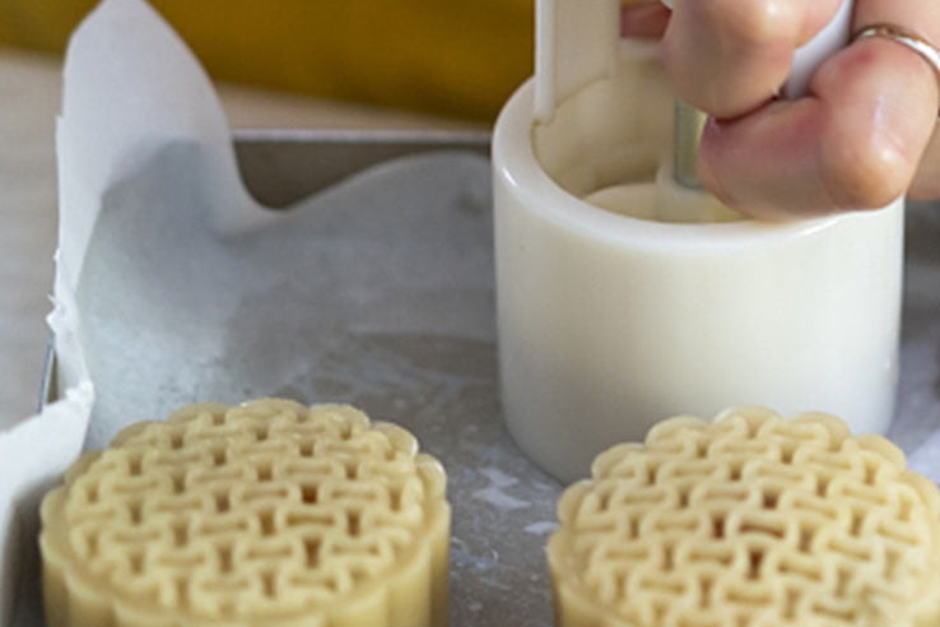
The pale yellow mooncake near <251, 552> is at a depth of 21.1 in.
The distance from the camera to point <717, 57> is 21.0 in.
Point <49, 548> appears at a camera distance of 21.0 in.
